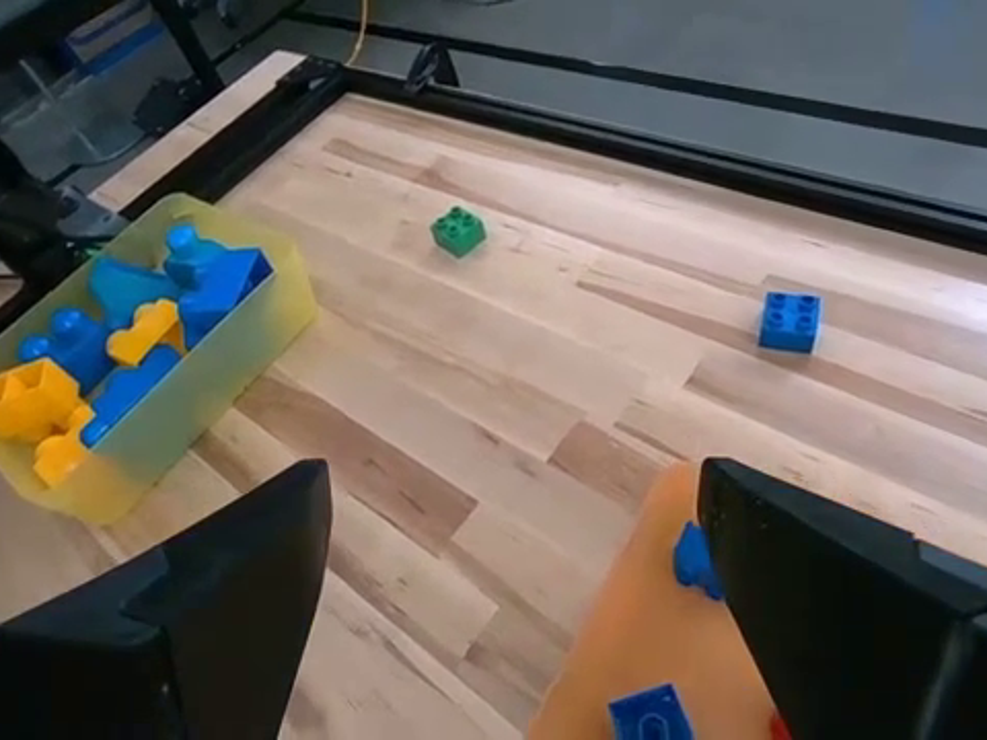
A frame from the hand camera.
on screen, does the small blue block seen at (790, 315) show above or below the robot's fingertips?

above

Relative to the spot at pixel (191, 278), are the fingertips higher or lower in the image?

lower

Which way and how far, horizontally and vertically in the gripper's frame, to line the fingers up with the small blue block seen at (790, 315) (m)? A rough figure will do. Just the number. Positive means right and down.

(+0.20, +0.06)

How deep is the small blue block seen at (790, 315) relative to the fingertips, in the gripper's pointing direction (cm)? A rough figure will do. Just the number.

31

